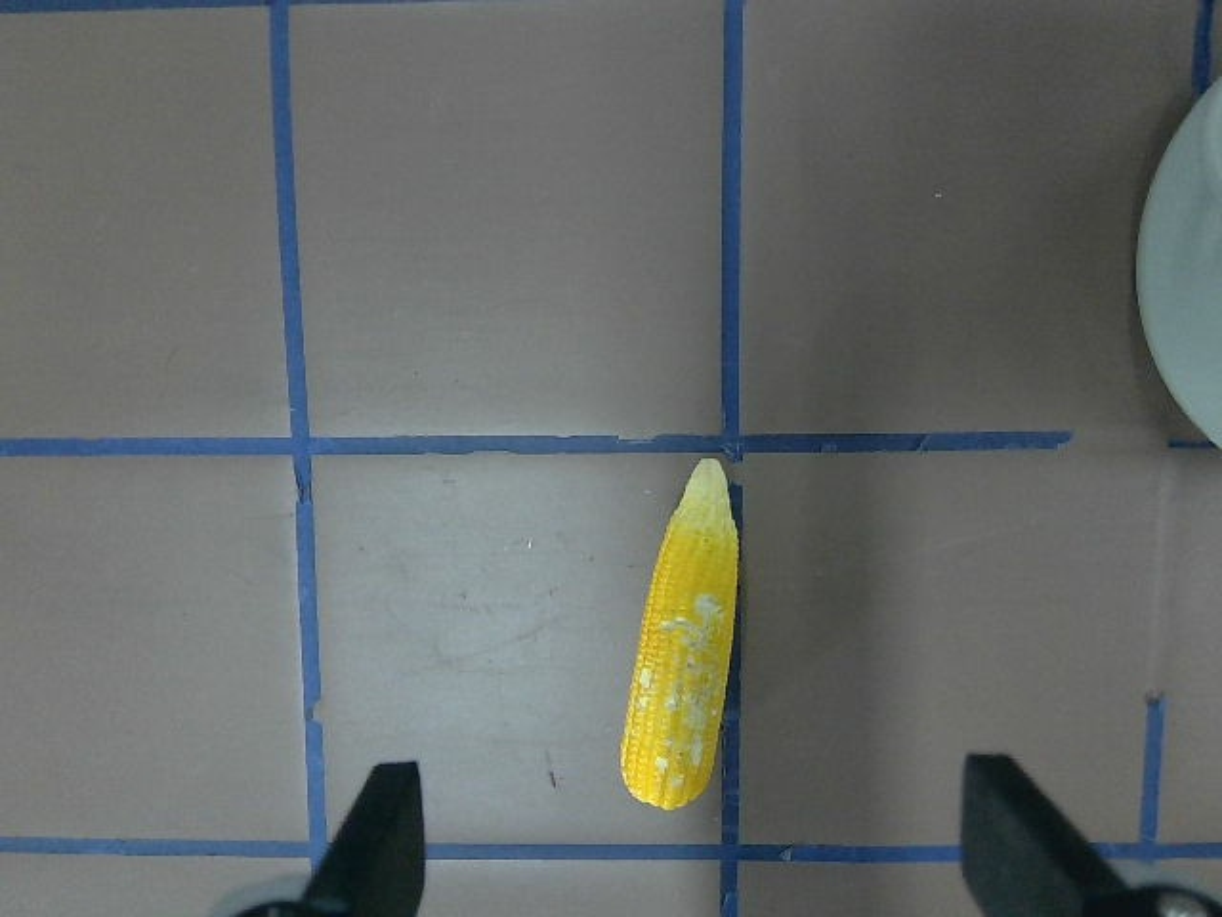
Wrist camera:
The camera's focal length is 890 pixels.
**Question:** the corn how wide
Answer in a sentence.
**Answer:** In reality, the corn is 47 millimetres wide.

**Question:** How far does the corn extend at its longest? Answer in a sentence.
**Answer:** The span of the corn along its longest direction is 184 millimetres.

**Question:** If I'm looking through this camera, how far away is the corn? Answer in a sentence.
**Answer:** The corn sits 455 millimetres from the camera.

